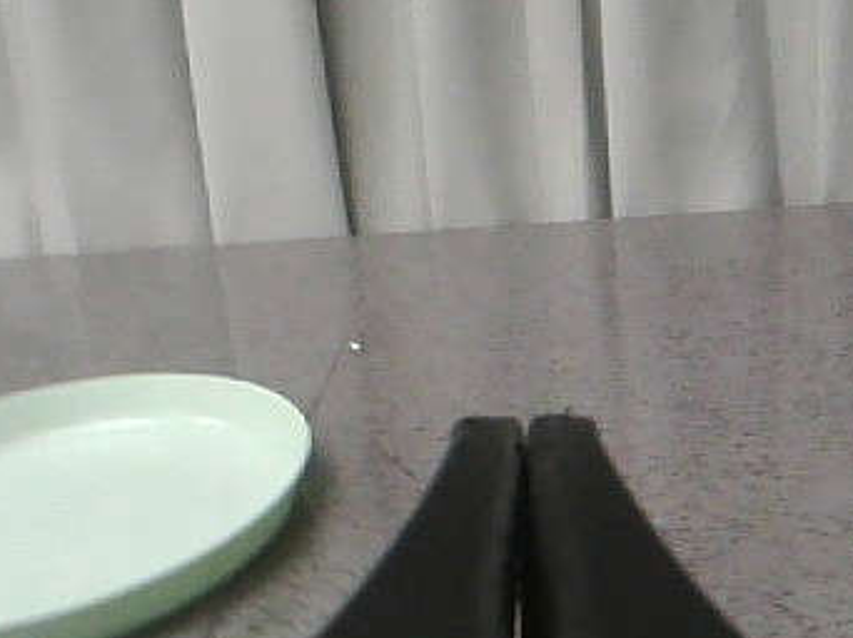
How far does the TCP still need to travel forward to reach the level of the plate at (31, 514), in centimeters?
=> 29.4
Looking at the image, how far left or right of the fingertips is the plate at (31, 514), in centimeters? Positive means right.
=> -18.3
